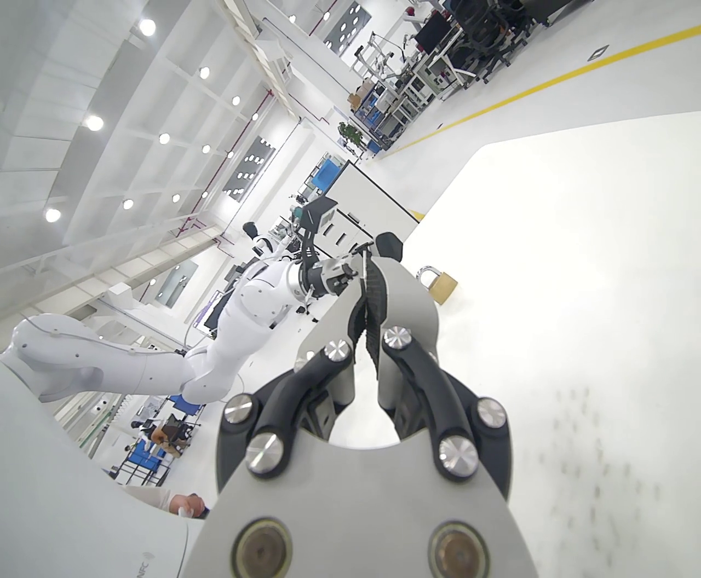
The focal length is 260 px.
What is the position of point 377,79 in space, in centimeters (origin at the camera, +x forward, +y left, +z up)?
(498.8, -42.9, 378.0)

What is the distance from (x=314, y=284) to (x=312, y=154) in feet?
20.352

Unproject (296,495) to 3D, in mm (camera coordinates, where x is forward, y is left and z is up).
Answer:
(51, 12, -45)

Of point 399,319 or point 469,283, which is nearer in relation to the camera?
point 399,319

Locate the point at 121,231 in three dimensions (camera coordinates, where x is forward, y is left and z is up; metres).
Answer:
(4.274, 4.013, 0.731)

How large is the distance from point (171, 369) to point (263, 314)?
261mm

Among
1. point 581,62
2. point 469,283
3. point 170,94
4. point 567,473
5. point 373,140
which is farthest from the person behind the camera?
point 373,140

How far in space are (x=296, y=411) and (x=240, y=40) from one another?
18.546 feet

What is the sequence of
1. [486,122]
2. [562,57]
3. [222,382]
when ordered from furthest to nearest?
[486,122] > [562,57] > [222,382]

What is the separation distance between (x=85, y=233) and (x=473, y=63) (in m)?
6.178

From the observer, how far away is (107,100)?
8.672ft

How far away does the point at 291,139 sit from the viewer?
5879 mm

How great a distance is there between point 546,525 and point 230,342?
1.672 ft

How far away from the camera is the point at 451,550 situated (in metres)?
0.043

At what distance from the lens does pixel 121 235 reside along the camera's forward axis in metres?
4.328

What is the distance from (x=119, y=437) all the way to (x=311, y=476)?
604.9cm

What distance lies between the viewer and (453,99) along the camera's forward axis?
13.851 ft

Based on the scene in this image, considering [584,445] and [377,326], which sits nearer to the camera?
[377,326]

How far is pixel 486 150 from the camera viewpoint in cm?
58.0

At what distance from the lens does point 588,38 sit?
186.9 cm

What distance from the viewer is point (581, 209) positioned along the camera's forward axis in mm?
285

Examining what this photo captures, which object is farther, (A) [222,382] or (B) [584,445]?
(A) [222,382]

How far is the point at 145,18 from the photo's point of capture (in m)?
2.387
